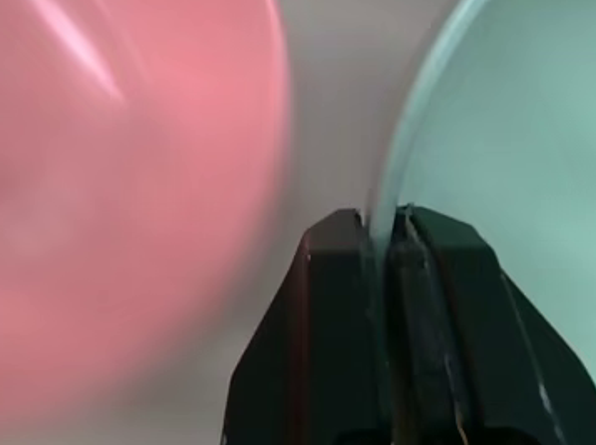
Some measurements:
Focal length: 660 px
Operator: Between point (x=75, y=114) and point (x=546, y=179), which is nearer the lens?
Robot: Point (x=546, y=179), by the look of it.
Operator: Distance of point (x=232, y=434) from camera < 10 centimeters?
Robot: Yes.
Operator: depth from camera for point (x=444, y=49)
(Unit: cm)
Robot: It's roughly 8.2 centimeters from the lens.
Operator: Point (x=575, y=77) nearer to the lens than point (x=413, y=132)?
Robot: No.
Operator: Point (x=444, y=49) is how far from point (x=75, y=114), in cm?
Robot: It's about 13.7 centimeters.
